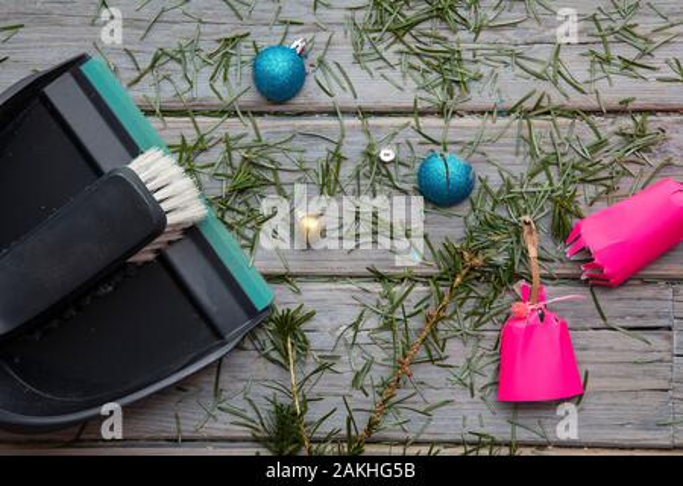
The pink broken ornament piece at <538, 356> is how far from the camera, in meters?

1.021 m

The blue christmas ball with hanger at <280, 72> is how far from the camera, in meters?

1.028 m

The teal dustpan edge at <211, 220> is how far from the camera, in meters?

1.044 m

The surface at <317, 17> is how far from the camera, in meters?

1.057 m

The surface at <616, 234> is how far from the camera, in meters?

1.021 m

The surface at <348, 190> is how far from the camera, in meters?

1.056 m

